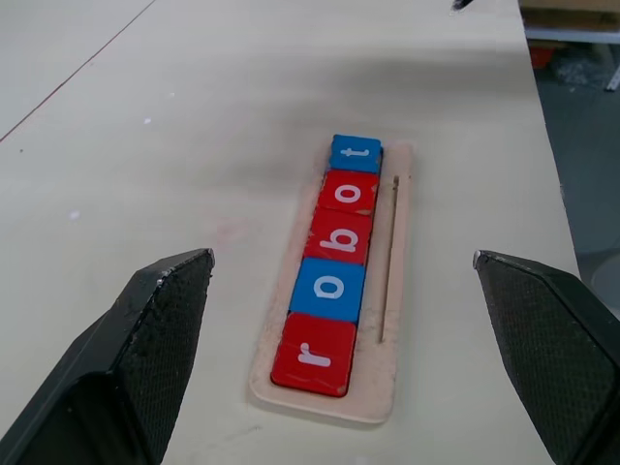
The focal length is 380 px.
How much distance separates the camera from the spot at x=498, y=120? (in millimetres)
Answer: approx. 265 mm
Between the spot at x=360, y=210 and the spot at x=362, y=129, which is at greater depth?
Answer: the spot at x=362, y=129
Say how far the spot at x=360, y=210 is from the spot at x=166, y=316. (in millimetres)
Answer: approx. 146 mm
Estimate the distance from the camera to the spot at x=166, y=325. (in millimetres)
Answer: approx. 73 mm
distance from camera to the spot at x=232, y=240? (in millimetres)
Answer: approx. 204 mm
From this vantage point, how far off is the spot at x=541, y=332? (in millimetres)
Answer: approx. 74 mm
